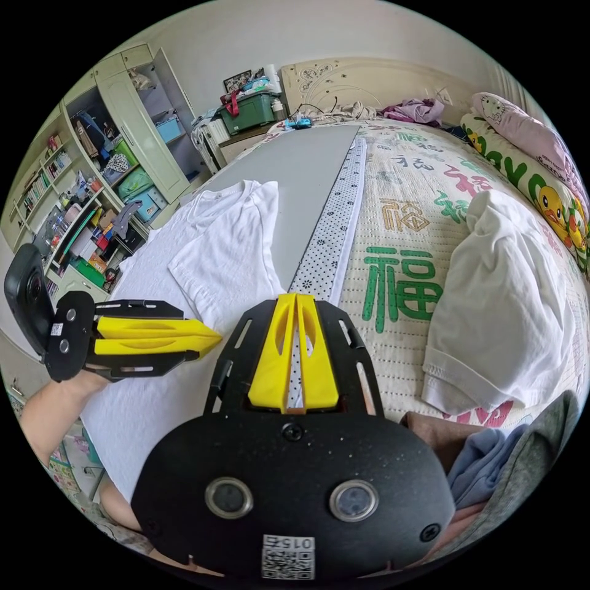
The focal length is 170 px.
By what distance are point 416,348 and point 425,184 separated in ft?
1.33

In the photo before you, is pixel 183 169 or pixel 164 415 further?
pixel 183 169

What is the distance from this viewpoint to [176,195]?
2.03 m

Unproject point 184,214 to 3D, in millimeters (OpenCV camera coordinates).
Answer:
(-375, -281, 474)

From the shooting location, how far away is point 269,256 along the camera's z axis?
26.6 cm

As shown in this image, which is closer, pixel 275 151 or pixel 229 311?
pixel 229 311

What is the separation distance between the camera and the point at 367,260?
0.23m

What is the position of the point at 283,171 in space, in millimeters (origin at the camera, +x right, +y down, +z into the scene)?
(-34, -388, 449)

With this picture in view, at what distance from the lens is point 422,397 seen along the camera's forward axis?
0.430 feet

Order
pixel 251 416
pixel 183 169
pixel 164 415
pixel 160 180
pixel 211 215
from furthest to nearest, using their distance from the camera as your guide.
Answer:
pixel 183 169, pixel 160 180, pixel 211 215, pixel 164 415, pixel 251 416

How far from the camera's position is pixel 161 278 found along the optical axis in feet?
1.06

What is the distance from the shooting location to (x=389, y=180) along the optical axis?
12.63 inches

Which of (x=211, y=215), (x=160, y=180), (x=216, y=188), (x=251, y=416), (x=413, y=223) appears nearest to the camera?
(x=251, y=416)

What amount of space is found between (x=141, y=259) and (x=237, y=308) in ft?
1.59

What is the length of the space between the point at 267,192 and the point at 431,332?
0.41 meters

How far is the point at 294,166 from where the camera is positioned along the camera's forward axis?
1.501ft

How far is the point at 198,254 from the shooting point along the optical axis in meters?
0.32

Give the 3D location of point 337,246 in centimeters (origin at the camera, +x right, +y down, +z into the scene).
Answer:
(6.4, -7.9, 25.0)

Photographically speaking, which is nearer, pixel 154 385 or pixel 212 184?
pixel 154 385

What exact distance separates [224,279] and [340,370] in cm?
24.4

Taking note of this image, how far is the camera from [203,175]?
2.33m

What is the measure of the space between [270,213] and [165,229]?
43.8 centimetres

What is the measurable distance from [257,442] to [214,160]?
2.61 metres
